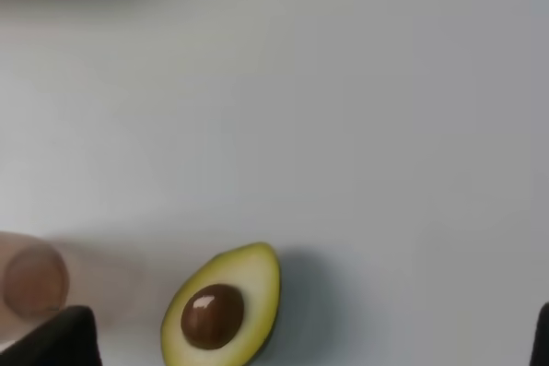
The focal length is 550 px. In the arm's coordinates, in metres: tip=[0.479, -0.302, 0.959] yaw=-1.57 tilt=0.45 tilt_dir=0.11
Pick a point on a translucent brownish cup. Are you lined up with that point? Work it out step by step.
Translucent brownish cup: pixel (31, 279)
Spot straight below the gripper: (318, 249)
Offset right in the picture: about -0.154 m
Offset up in the picture: about -0.012 m
Picture right, in the arm's axes = (cos(yaw), sin(yaw)) = (cos(-1.57), sin(-1.57)) = (0.001, -1.000)
Picture up, in the arm's axes = (-sin(yaw), cos(yaw)) = (1.000, 0.001)
Move = offset right * picture right + offset up * picture up = -0.154 * (0.001, -1.000) + (-0.012) * (1.000, 0.001) = (-0.012, 0.154) m
New position = tip + move = (0.479, -0.302) + (-0.012, 0.154) = (0.467, -0.148) m
Distance to move = sqrt((-0.012)^2 + 0.154^2) = 0.154 m
Lined up (within 0.02 m)? 0.154 >= 0.02, so no
